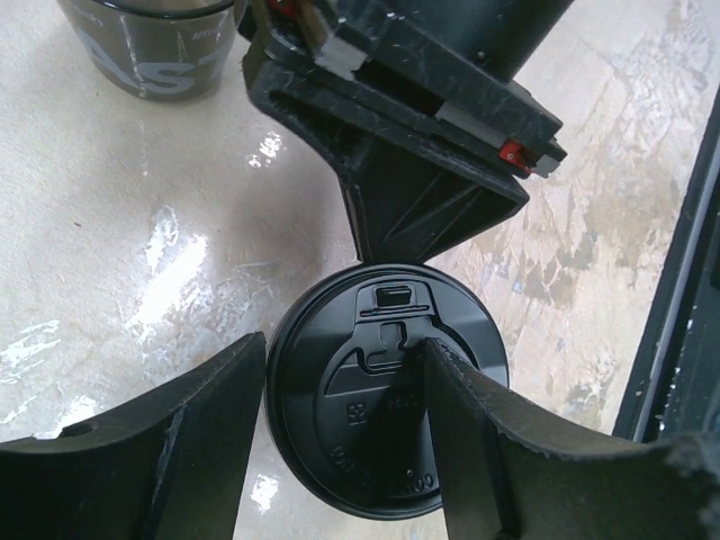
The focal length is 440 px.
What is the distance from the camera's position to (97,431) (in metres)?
0.071

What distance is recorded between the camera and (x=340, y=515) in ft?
0.780

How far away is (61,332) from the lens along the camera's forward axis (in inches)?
7.89

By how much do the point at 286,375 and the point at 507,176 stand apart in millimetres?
98

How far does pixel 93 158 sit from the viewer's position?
0.214 meters

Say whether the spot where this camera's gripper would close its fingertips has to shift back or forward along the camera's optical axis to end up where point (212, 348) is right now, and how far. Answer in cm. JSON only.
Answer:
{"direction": "forward", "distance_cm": 7.6}

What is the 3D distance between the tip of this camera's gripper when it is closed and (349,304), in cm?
1.4

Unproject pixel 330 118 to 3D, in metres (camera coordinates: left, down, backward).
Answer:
(0.010, -0.044, -0.124)

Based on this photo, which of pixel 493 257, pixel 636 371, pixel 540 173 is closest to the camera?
pixel 540 173

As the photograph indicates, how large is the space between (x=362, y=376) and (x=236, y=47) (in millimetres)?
205

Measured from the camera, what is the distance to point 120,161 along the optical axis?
218 millimetres

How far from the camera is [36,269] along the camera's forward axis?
20.0cm

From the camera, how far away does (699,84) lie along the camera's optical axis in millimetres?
413

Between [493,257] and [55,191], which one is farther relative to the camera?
[493,257]

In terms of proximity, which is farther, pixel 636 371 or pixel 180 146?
pixel 636 371

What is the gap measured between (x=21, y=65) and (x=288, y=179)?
0.444 feet

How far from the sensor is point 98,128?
216 millimetres

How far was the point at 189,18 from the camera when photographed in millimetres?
149

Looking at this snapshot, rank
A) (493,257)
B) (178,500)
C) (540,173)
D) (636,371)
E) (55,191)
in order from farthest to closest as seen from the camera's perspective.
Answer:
(636,371), (493,257), (55,191), (540,173), (178,500)

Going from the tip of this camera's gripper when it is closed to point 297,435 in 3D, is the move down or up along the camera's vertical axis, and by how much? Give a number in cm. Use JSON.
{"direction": "down", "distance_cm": 2.8}

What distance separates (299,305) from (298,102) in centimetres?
6.7

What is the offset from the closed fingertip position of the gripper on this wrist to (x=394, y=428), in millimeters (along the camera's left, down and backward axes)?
(-17, 28, -1)

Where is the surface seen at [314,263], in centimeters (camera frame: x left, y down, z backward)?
(3.0, -0.6, -25.0)

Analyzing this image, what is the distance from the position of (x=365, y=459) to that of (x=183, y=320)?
12.5cm

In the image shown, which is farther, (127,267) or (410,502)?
(127,267)

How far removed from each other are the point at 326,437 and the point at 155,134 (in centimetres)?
17.9

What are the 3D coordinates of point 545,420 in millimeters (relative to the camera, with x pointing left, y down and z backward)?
(-33, 27, -80)
